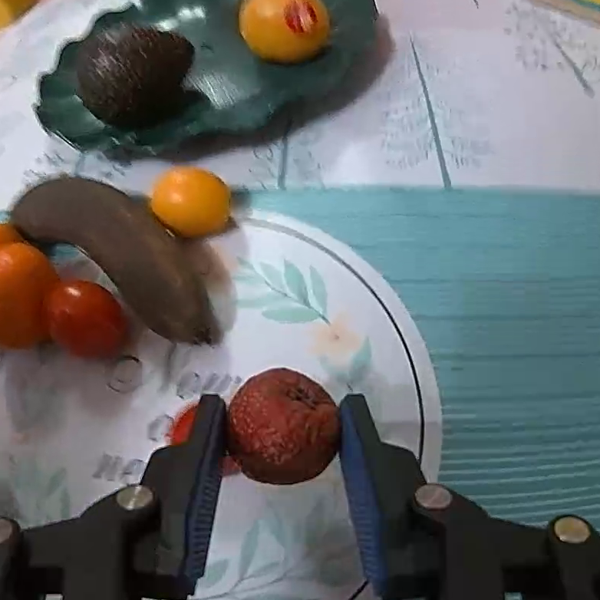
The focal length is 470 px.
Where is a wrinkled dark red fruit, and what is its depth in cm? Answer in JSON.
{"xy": [281, 426], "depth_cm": 10.4}
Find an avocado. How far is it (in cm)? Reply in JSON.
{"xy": [134, 74], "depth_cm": 22.6}
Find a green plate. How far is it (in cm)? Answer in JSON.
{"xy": [65, 103], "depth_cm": 27.9}
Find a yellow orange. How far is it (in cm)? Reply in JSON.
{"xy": [284, 21], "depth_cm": 24.2}
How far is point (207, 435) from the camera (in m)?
0.096
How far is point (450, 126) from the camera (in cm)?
23.1
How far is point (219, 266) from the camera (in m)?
0.206
